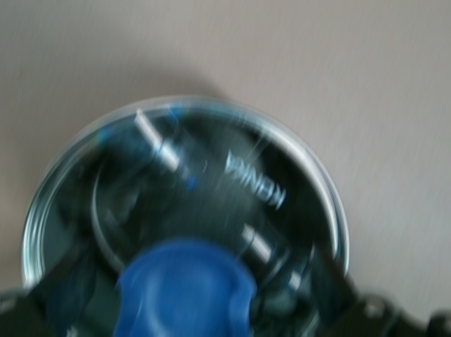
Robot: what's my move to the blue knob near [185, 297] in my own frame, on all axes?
0.2 in left; 0.2 in down; 0.7 in back
